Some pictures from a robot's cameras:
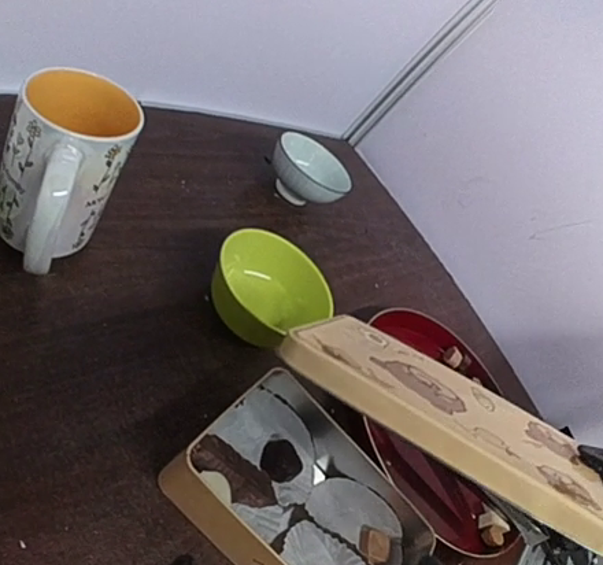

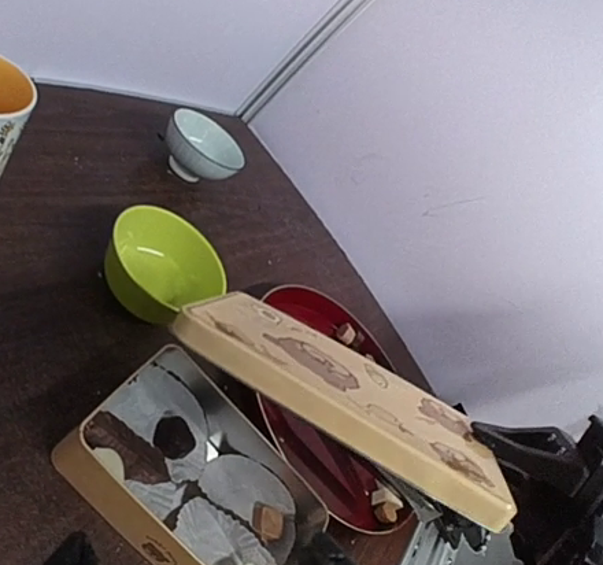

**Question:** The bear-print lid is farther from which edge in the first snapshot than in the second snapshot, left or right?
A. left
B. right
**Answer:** A

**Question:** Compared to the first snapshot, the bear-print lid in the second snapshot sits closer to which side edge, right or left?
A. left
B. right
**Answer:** A

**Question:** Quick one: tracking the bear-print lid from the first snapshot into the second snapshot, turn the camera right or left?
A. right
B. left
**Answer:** B

